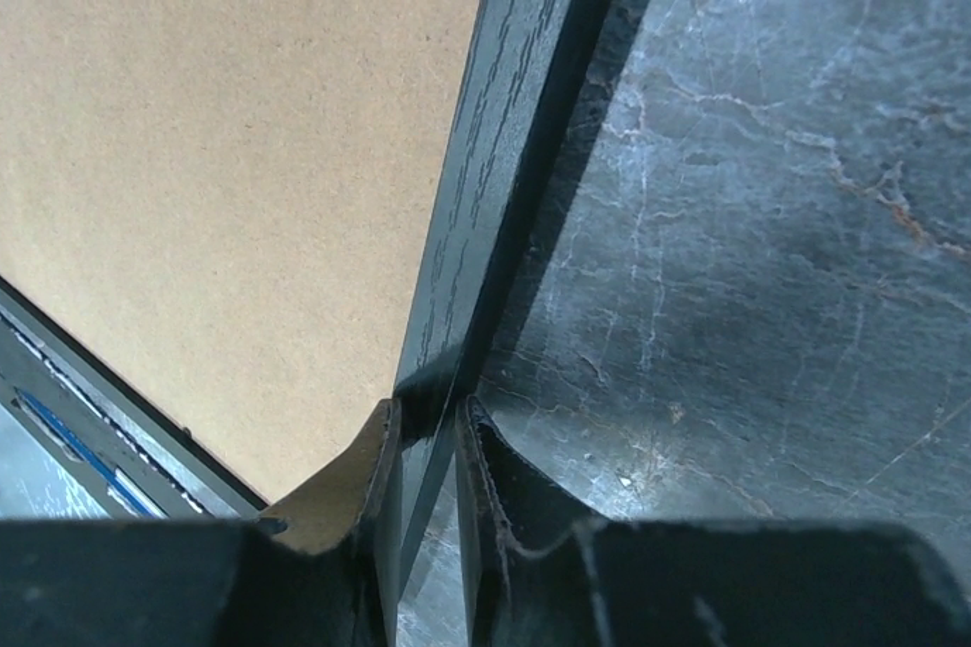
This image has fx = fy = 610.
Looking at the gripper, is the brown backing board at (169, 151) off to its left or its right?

Left.

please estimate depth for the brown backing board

6.7 inches.

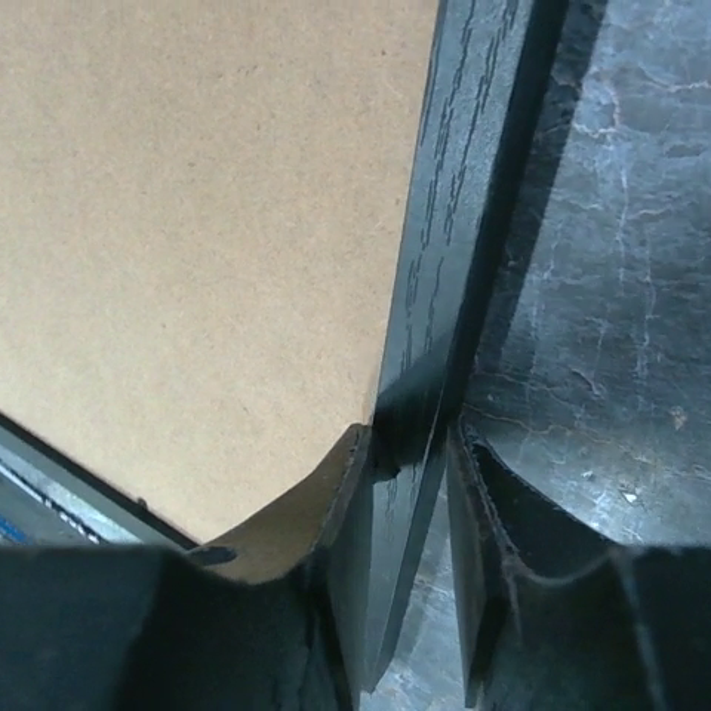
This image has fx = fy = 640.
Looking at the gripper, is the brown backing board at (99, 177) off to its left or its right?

Left.

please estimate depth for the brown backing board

6.3 inches.

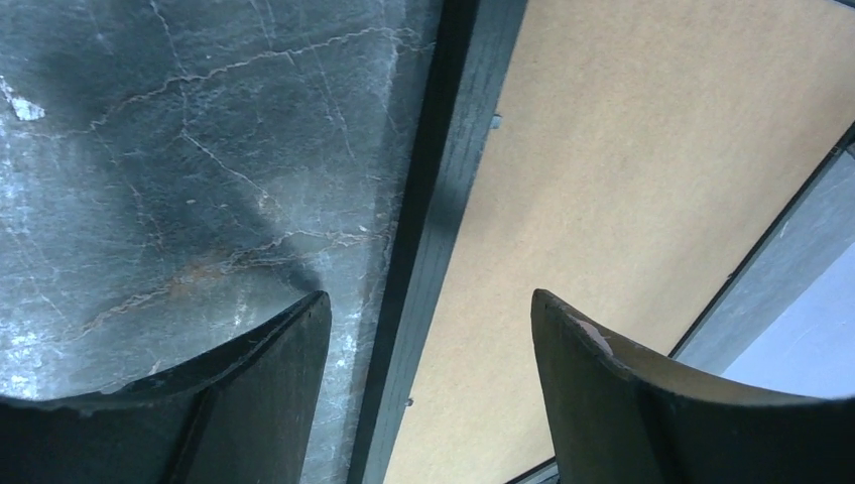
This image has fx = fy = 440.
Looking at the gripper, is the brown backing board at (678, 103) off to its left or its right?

Right.

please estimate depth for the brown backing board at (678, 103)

7.0 inches.

